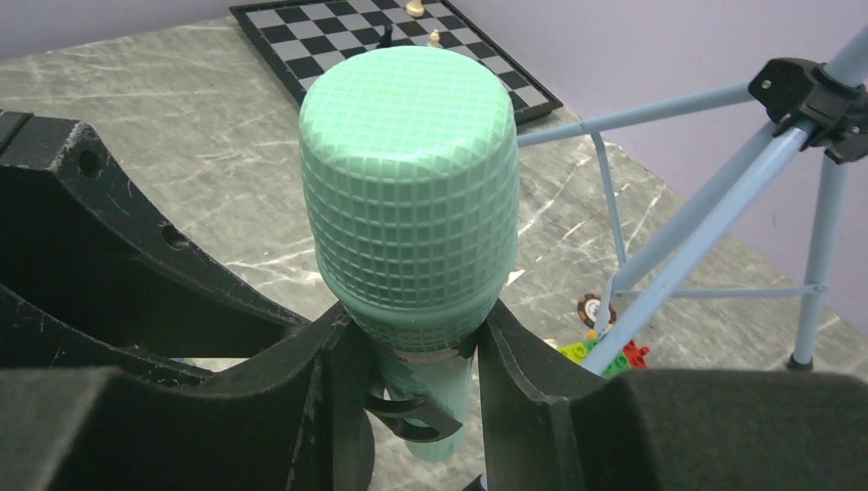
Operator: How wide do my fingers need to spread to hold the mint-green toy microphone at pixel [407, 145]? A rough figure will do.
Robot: Around 4 cm, I'd say.
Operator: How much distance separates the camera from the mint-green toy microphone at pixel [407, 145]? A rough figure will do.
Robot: I'd estimate 7 cm.
